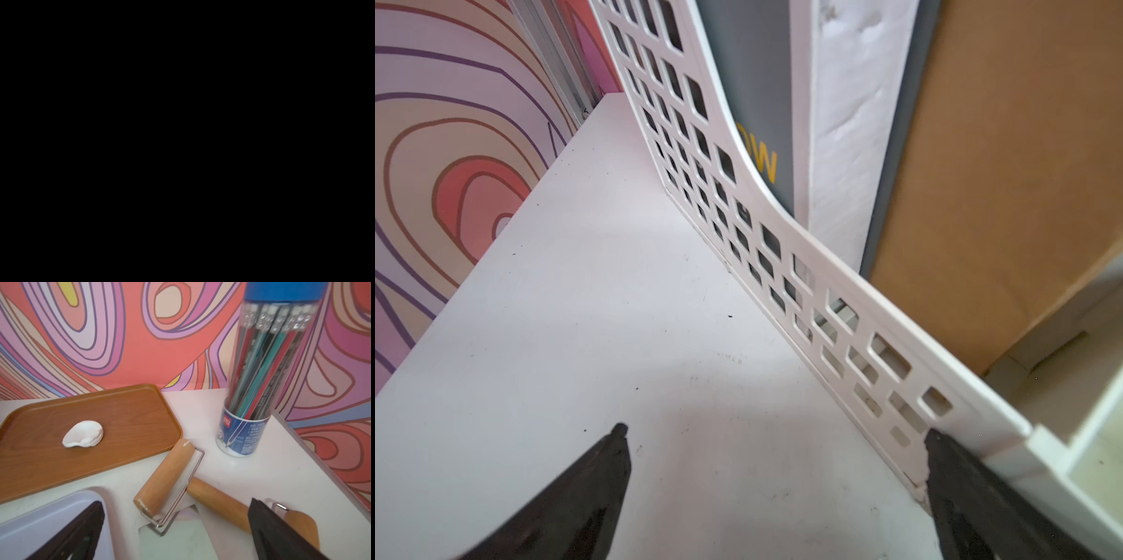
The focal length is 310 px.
How far must the end effector travel sideways and vertically to aim directly at the organizer located at (808, 290)?
A: 14 mm to the right and 29 mm up
B: 14 mm to the right and 29 mm down
A
How far ahead, along the approach direction, is the organizer located at (808, 290) from the gripper fingers?
A: 42 mm
B: 21 mm
A
